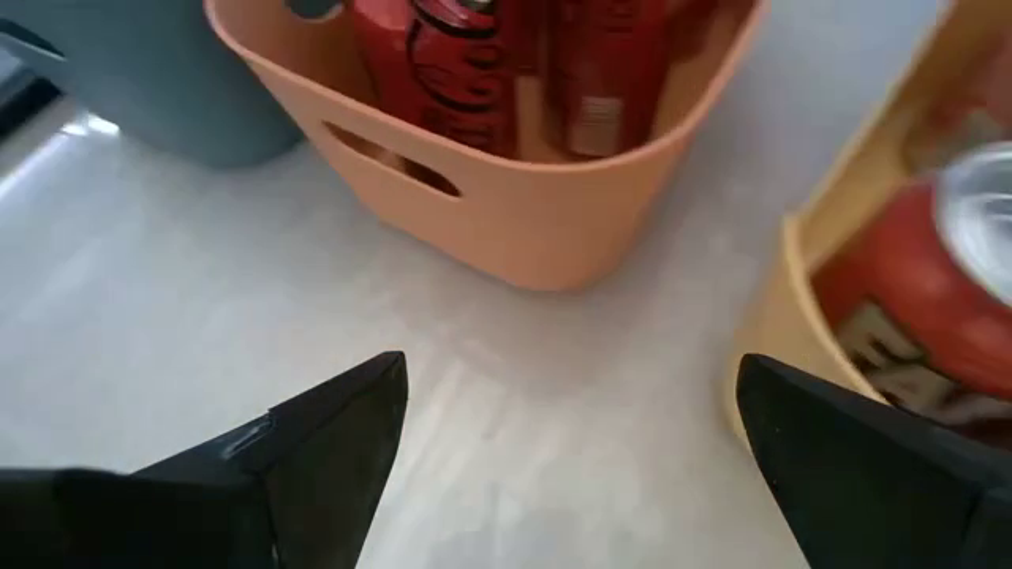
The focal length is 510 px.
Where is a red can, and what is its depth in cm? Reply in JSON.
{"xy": [437, 45], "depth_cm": 18.5}
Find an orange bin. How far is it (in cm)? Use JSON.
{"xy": [539, 215], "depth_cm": 17.0}
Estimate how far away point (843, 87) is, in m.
0.306
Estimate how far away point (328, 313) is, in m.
0.260
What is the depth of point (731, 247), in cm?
26.3
